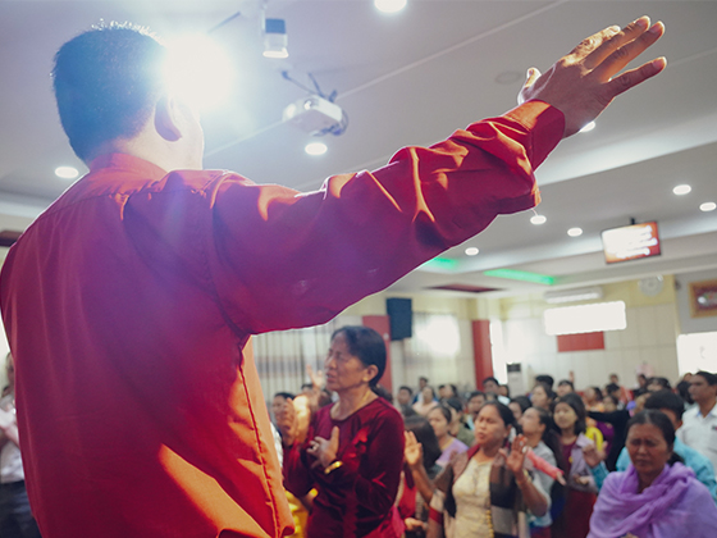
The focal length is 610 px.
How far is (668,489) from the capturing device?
8.38 feet

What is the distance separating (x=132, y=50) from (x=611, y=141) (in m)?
5.40

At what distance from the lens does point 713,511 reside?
96.6 inches

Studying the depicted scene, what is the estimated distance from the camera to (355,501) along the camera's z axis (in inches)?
85.0

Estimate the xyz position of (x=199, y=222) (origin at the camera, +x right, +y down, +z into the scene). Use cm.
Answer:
(-15, -5, 60)

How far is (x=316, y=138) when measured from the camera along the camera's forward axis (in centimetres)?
494

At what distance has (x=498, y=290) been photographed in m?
13.8

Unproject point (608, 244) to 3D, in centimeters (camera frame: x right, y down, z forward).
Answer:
(332, -33, 790)

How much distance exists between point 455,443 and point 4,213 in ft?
15.2

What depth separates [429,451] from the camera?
4090 mm

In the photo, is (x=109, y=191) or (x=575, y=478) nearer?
(x=109, y=191)

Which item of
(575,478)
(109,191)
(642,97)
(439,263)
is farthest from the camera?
(439,263)

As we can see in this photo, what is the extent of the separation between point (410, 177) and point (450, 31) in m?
3.10

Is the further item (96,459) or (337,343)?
(337,343)

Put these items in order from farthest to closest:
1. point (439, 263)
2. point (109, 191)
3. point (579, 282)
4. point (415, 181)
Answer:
point (579, 282) → point (439, 263) → point (109, 191) → point (415, 181)

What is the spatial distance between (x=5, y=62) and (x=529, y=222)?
21.0ft

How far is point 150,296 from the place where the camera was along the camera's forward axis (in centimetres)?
64

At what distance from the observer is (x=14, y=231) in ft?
22.0

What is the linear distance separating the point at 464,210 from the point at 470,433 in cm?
529

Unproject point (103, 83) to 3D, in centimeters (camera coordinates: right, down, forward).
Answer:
(-33, -24, 82)

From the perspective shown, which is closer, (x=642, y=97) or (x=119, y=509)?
(x=119, y=509)

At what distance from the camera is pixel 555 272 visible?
12.7 metres

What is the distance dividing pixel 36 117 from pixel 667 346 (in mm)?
13228
